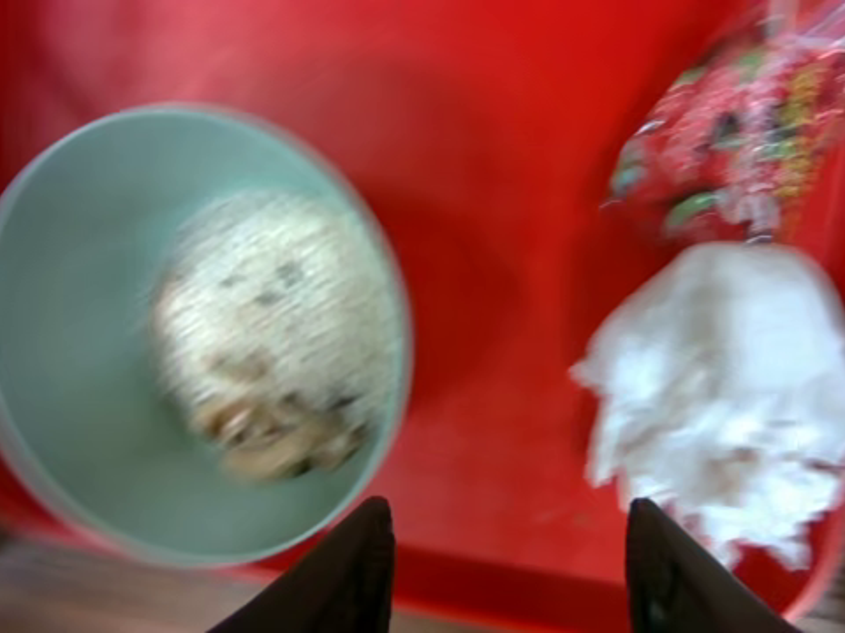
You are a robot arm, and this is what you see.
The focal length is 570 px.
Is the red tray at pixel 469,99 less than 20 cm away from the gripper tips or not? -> yes
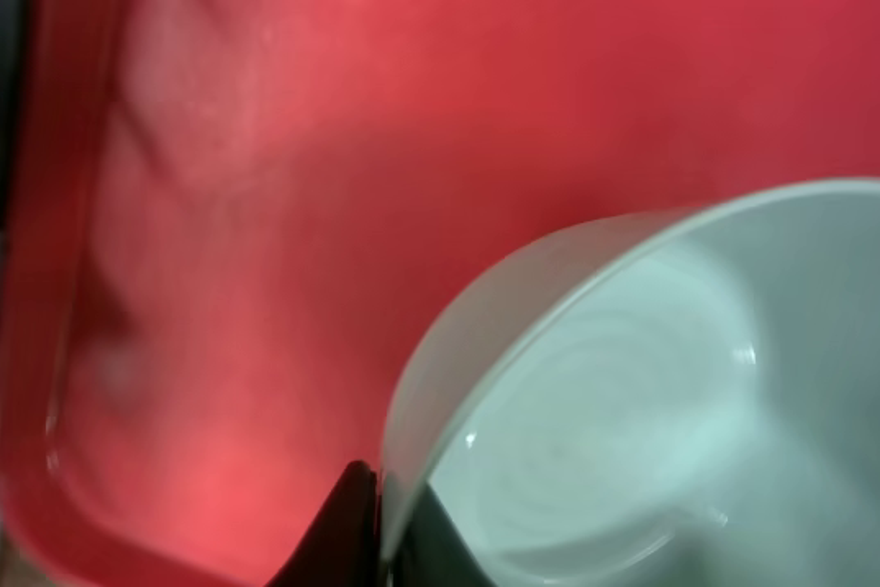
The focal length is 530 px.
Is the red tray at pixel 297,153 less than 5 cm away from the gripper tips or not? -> no
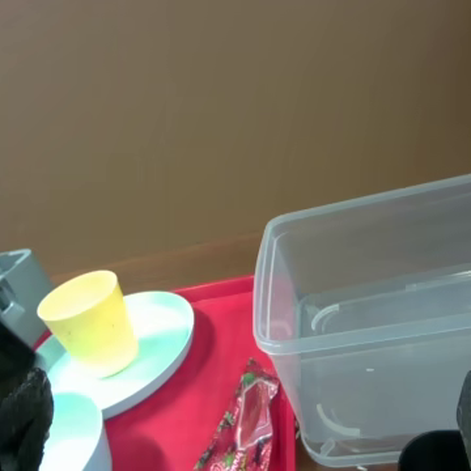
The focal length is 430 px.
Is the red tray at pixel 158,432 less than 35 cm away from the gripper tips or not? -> yes
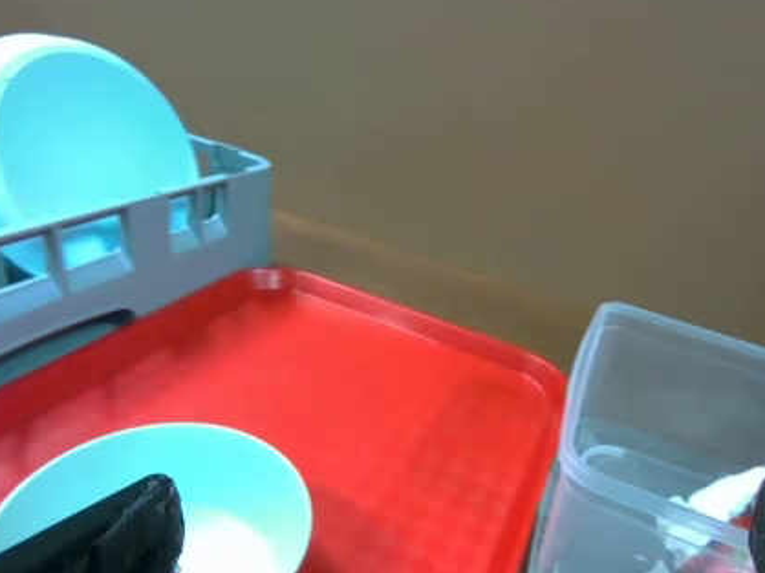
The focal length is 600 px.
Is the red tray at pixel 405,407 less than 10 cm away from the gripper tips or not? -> no
